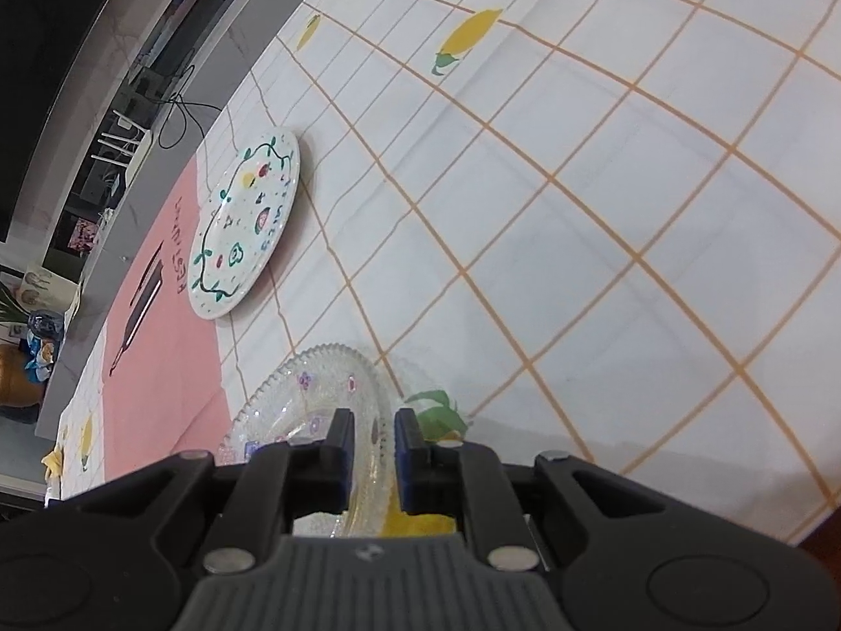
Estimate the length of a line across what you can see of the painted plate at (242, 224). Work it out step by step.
Real size ≈ 14.5 cm
Opposite edges: (196, 313), (285, 129)
Size in pixels = √((285 − 196)² + (313 − 129)²) = 204 px
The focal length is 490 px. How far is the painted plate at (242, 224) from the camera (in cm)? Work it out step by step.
Depth = focal length × real size / size in pixels = 490 × 14.5 / 204 = 34.8 cm
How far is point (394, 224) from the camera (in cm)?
22.0
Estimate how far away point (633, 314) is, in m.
0.13
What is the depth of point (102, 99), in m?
1.39
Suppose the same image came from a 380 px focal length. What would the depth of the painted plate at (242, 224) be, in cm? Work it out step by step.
Depth = focal length × real size / size in pixels = 380 × 14.5 / 204 = 27.0 cm
